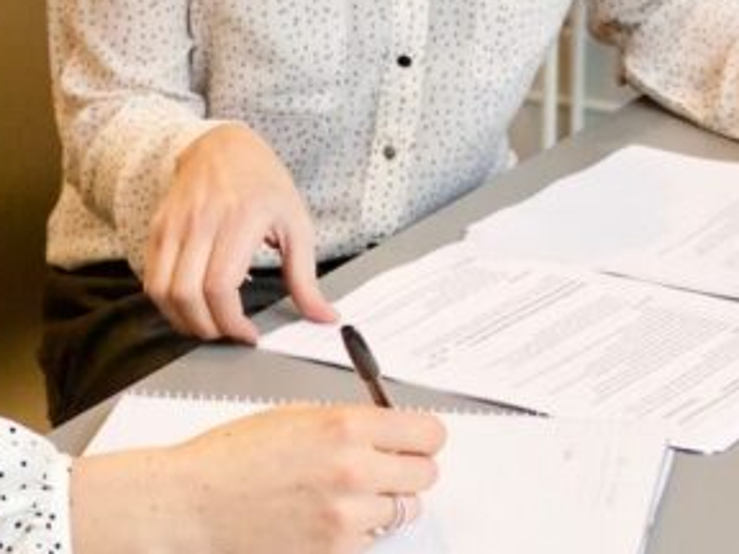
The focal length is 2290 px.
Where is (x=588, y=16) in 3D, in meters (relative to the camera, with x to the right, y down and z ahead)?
(0.17, -0.21, 1.81)

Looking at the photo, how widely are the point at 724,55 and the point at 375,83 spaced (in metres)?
0.26

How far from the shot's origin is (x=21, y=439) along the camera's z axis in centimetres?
104

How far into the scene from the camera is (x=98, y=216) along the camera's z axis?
154cm

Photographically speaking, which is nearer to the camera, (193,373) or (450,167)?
(193,373)

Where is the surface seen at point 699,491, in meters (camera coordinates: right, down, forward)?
(0.16, 0.10, 1.10)

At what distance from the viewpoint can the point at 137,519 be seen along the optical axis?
102cm

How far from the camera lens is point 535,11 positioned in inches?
65.5

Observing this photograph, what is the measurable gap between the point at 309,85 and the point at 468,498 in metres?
0.56

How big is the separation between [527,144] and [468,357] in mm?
1840

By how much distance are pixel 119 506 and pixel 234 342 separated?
273mm

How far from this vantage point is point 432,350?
49.5 inches

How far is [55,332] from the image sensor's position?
1.61 meters

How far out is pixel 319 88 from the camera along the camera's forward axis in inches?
62.3

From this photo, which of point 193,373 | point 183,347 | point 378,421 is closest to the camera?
point 378,421

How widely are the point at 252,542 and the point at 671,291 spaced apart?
41 cm

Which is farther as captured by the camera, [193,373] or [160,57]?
[160,57]

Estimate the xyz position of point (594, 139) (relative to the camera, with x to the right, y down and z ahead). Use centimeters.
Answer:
(16, -10, 161)

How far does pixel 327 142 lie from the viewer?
1.61 meters

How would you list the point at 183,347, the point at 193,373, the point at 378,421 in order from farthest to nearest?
the point at 183,347, the point at 193,373, the point at 378,421

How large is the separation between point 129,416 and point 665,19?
0.69m

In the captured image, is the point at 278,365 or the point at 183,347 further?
the point at 183,347

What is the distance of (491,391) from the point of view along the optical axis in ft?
3.94
